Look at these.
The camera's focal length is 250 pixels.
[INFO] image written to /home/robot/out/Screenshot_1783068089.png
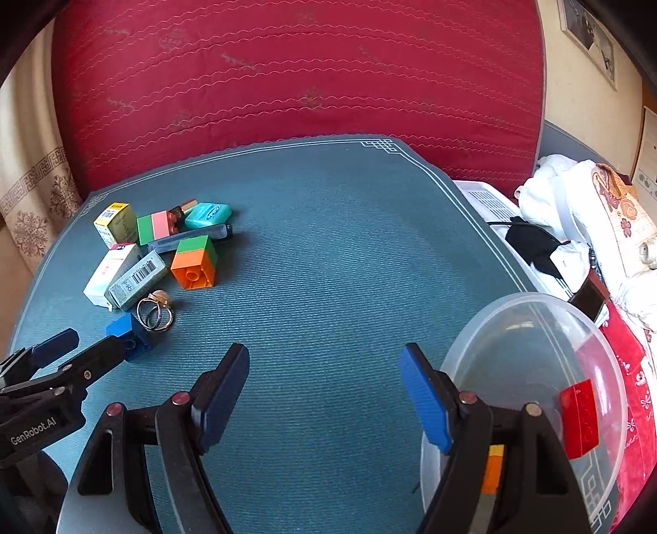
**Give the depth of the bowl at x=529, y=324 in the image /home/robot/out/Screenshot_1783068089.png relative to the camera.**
156 mm

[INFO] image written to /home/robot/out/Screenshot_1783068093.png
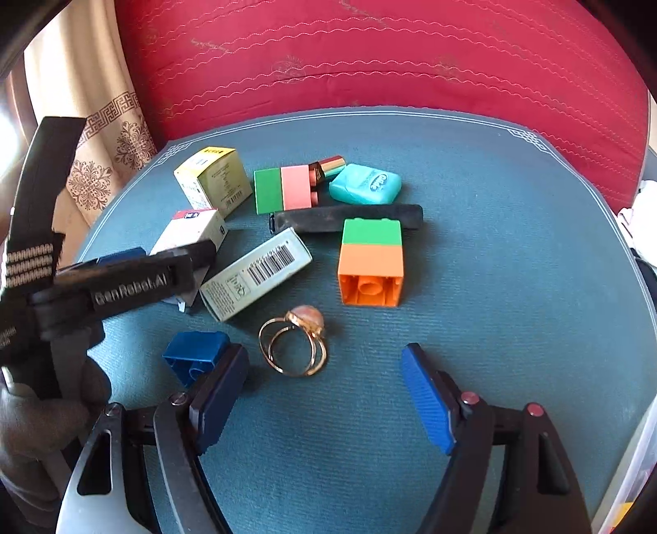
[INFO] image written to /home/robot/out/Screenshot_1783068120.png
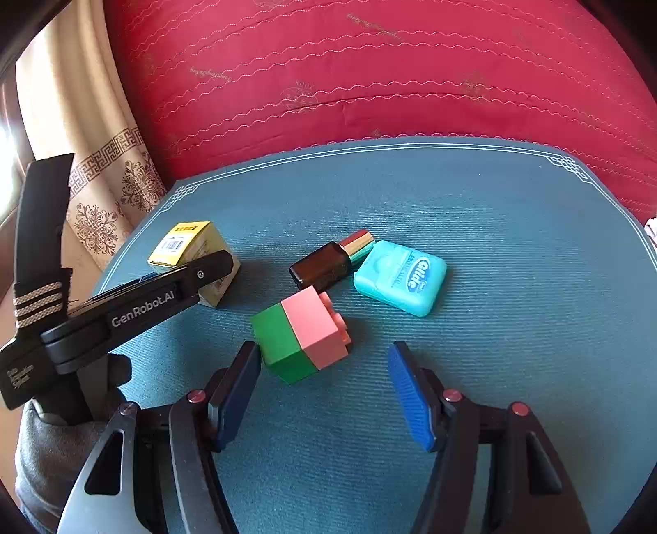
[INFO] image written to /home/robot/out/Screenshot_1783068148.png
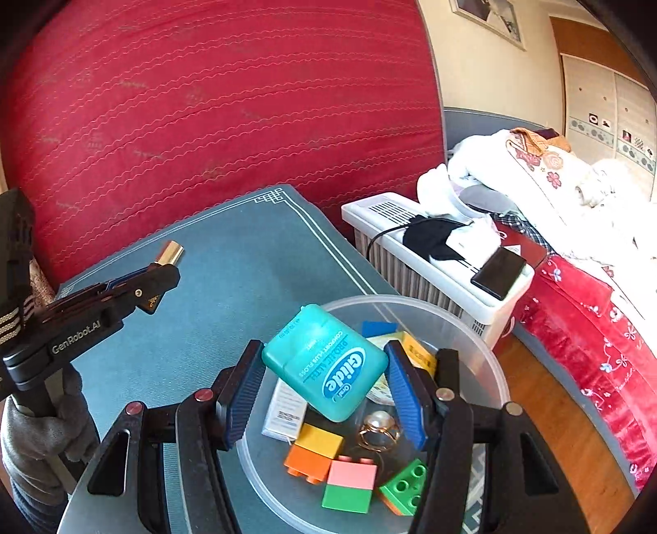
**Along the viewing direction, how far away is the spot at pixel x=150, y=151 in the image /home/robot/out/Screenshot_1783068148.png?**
490 mm

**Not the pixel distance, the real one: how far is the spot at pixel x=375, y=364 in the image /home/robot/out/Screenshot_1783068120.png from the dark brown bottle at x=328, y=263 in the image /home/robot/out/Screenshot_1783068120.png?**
67 mm

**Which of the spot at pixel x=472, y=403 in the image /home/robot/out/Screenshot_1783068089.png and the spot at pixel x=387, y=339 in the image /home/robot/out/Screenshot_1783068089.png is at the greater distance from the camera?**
the spot at pixel x=387, y=339 in the image /home/robot/out/Screenshot_1783068089.png

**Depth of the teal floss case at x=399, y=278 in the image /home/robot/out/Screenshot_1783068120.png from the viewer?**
138 mm

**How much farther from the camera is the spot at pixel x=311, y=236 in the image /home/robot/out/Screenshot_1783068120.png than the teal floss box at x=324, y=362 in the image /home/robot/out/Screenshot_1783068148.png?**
106 mm

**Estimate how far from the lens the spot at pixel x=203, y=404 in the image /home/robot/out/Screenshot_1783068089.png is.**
69 mm

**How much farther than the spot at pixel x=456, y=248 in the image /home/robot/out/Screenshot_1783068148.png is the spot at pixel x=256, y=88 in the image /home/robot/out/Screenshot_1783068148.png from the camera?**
73 mm

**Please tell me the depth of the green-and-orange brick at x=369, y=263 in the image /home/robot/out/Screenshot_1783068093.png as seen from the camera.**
120 mm

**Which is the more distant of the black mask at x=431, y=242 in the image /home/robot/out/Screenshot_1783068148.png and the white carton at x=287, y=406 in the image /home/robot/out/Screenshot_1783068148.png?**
the black mask

